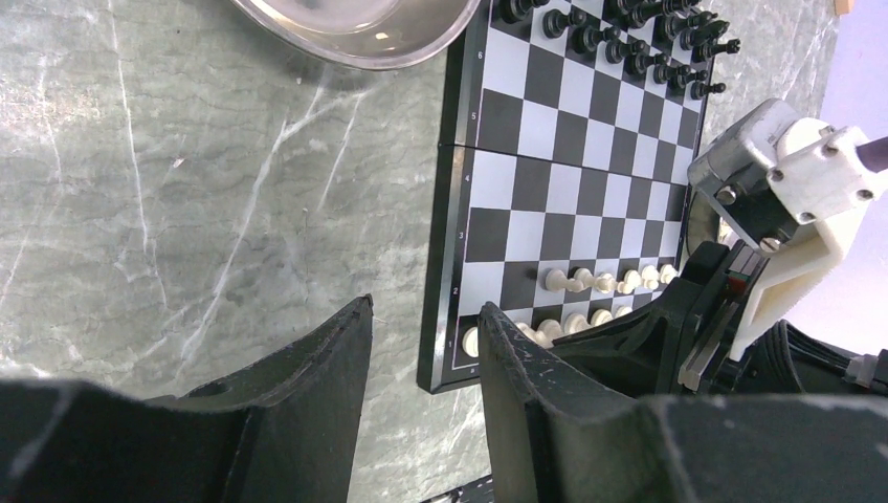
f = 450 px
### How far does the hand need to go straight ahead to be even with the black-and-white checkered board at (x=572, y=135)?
About 167 mm

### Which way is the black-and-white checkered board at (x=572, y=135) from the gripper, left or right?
Right

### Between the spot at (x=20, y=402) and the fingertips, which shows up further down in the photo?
The spot at (x=20, y=402)

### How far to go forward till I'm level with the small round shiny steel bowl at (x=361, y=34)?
About 126 mm

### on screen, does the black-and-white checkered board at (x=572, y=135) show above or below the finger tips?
Above

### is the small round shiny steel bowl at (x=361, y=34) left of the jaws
Yes

